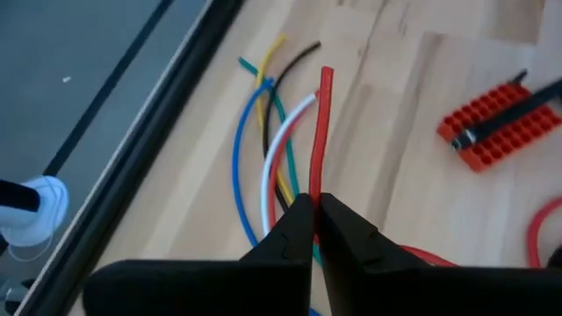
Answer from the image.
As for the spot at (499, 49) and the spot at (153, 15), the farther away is the spot at (153, 15).
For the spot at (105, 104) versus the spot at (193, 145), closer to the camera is the spot at (193, 145).
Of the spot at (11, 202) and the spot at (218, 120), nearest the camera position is the spot at (218, 120).
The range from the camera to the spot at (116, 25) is 63.4 in.
